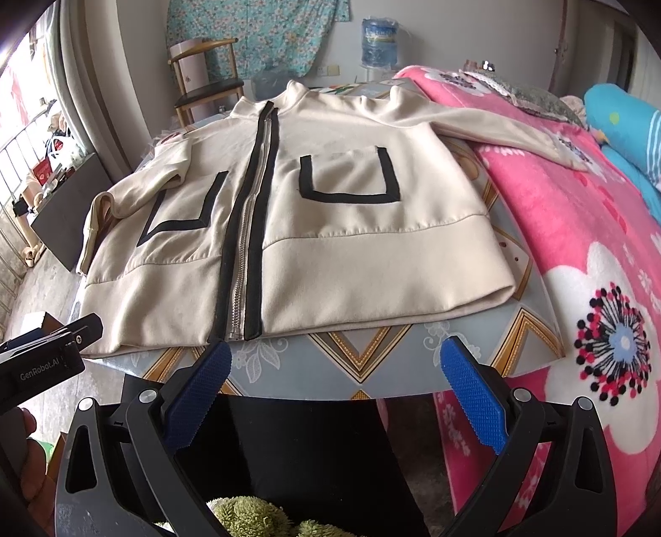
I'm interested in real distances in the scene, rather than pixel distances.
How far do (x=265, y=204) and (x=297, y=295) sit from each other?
128 mm

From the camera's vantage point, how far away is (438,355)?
0.182m

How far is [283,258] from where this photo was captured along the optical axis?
22.9 centimetres

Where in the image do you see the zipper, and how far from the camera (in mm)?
[242,263], 234 mm

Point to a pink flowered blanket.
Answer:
(583,253)

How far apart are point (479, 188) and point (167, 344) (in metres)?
0.381

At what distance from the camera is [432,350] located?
0.185 m

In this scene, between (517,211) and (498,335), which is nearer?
(498,335)

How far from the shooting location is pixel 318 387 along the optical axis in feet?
0.591

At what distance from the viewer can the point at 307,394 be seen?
17.9 cm

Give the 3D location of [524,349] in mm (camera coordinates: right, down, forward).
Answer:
(162, 68, 164)

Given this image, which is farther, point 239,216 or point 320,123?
point 320,123

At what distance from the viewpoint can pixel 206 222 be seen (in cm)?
27.0

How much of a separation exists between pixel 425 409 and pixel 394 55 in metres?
2.031

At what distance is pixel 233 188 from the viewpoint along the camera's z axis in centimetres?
31.4

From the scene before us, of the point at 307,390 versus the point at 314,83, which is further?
the point at 314,83

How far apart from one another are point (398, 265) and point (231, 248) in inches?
6.31

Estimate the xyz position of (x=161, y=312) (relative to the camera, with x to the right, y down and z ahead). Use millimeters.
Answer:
(-164, 43, 209)

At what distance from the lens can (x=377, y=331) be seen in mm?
199
